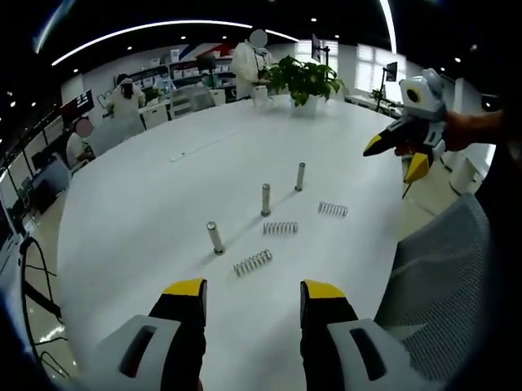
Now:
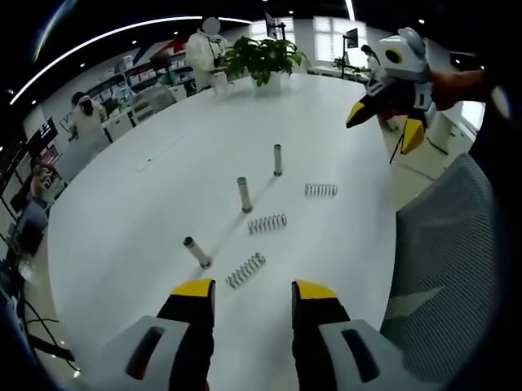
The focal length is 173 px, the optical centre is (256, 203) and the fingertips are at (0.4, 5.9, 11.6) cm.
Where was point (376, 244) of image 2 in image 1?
[373, 269]
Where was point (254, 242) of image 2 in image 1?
[265, 241]
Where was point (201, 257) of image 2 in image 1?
[217, 243]
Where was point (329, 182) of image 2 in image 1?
[342, 204]
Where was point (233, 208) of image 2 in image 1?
[253, 210]
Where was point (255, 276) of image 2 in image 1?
[261, 269]
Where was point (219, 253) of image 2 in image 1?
[233, 244]
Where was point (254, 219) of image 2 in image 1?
[270, 222]
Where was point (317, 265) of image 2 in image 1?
[319, 273]
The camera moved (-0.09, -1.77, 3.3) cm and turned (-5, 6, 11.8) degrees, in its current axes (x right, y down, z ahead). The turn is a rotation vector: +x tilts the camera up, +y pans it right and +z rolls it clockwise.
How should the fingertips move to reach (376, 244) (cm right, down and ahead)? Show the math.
Same point in image 1: (373, 269)
Lens distortion: too large to triangulate
Depth ≈ 19.2 cm
Right of the camera ≈ 16.5 cm
Down from the camera ≈ 5.7 cm
From the fingertips = (right, down, depth) - fingertips = (16.5, 5.7, 19.2) - (0.4, 5.9, 11.6) = (16.1, -0.2, 7.6) cm
Between the fingers? no
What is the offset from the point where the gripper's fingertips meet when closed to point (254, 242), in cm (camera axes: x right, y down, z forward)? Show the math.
Same point in image 1: (265, 241)
Lens distortion: small
With the camera's turn undone = (265, 241) rotated by (5, -6, -11.8) degrees = (253, 225)
Shift in y = 225 - 242 = -17 px
Pixels from centre = 225 - 203 = 22 px
Depth = (focal length × move down - pixels from centre × move ahead) / shift = (173 × (-1.77) - 22 × 3.3) / (-17) = (-306.21 - 72.6) / (-17) = -378.81 / (-17) = 22.3 cm
Right of the camera ≈ -0.4 cm
Down from the camera ≈ 5.1 cm
From the fingertips = (right, down, depth) - fingertips = (-0.4, 5.1, 22.3) - (0.4, 5.9, 11.6) = (-0.8, -0.8, 10.7) cm
Between the fingers? no
